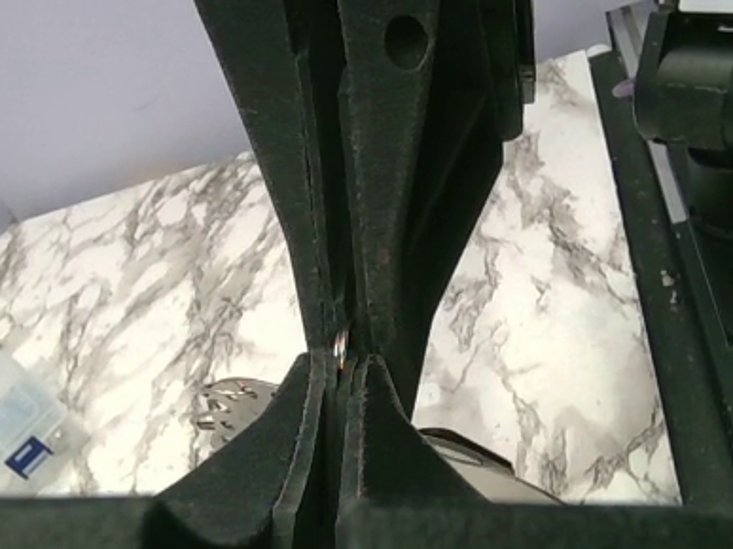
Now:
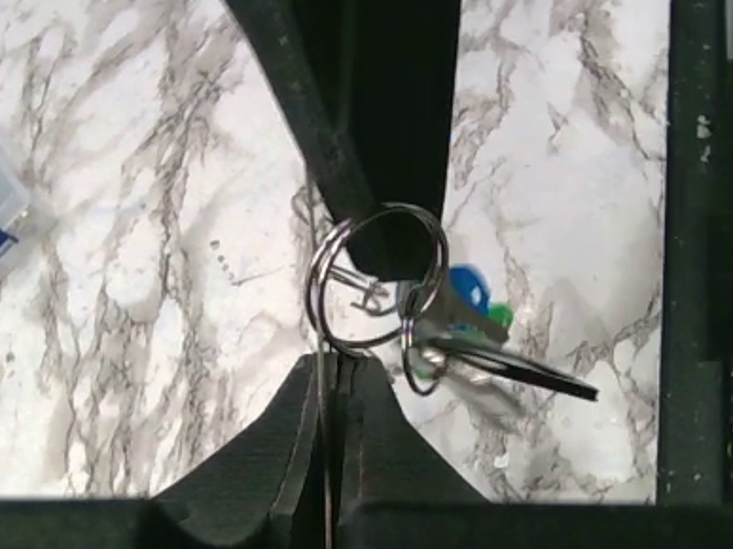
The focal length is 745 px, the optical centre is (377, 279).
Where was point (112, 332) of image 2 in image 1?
hidden
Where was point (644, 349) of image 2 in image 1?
[656, 453]
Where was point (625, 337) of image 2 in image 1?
[637, 447]
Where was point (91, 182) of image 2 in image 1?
[123, 400]
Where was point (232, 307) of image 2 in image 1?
hidden
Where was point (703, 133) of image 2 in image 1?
[667, 282]
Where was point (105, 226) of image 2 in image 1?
[135, 434]
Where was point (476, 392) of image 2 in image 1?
hidden
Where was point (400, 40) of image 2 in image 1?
moved
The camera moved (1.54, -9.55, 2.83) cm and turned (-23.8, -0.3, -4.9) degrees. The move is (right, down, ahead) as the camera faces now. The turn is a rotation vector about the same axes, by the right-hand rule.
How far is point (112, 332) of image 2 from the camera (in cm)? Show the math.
Same point in image 1: hidden, so can't triangulate
Depth ≈ 48.5 cm
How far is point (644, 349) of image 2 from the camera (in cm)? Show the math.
Same point in image 1: (656, 453)
Lens distortion: small
Without the rotation = (656, 453) rotated by (23.8, 0.3, 4.9) degrees = (654, 163)
Shift in y = 163 - 349 = -186 px
Pixels from centre = 163 - 279 = -116 px
Depth = (focal length × move down - pixels from centre × move ahead) / shift = (745 × (-9.55) - (-116) × 2.83) / (-186) = (-7114.75 - (-328.28)) / (-186) = -6786.47 / (-186) = 36.5 cm
